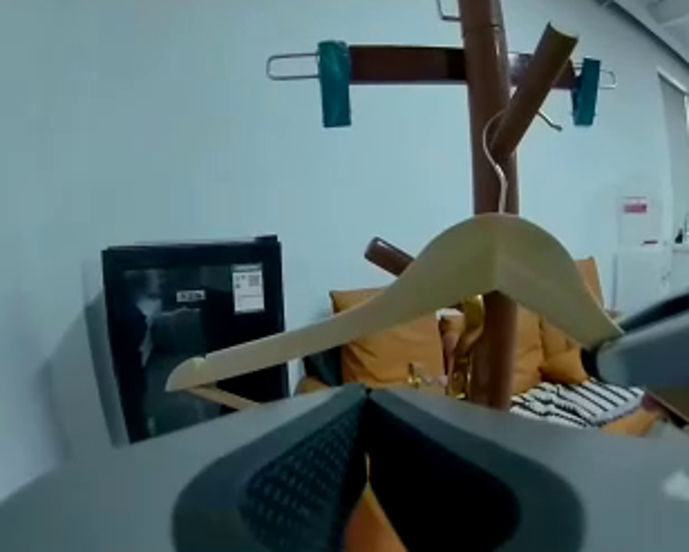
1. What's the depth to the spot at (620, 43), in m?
About 1.81 m.
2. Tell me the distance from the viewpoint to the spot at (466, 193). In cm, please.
About 138 cm.
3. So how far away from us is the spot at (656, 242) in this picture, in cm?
About 167 cm.
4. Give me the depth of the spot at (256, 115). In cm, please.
About 105 cm.
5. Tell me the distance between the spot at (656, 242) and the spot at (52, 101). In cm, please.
About 308 cm.
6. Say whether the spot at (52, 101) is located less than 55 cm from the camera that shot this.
No.
